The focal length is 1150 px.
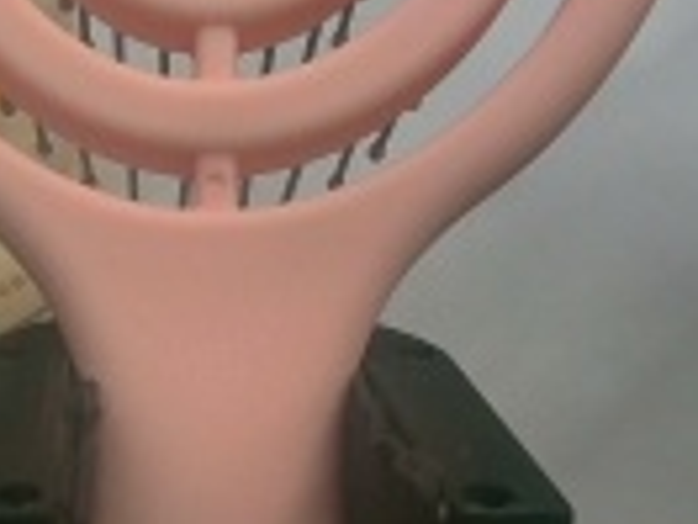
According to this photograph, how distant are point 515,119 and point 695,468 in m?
0.186

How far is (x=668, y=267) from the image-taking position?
311 mm

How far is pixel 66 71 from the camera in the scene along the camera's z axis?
0.075 metres

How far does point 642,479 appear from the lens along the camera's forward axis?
261 mm

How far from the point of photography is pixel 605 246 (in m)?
0.316

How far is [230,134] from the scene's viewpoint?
0.079 metres

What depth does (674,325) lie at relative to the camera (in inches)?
11.67

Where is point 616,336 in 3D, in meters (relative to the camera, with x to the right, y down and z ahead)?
(0.061, 0.019, 0.292)

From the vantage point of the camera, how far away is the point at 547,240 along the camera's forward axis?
0.317 m

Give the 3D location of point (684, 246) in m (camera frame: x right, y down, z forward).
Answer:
(0.082, -0.003, 0.317)

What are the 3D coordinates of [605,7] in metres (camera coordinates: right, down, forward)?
(0.020, -0.020, 0.102)

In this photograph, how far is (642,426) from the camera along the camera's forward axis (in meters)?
0.272

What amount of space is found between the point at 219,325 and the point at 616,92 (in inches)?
11.97

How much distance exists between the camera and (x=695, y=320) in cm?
29.8
